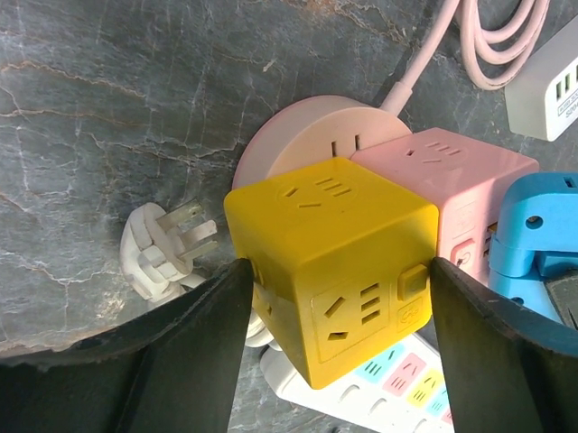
[request] If the camera photo were rotated 180 degrees, which side of the yellow socket cube at pixel column 334, row 230 would the pink socket cube at pixel column 454, row 169 appear on: left or right?
[reply] left
[request] If I'm looking into the lens and want the yellow socket cube at pixel column 334, row 230 moved next to the pink socket cube at pixel column 454, row 169, do I move it to my right or left?
[reply] left
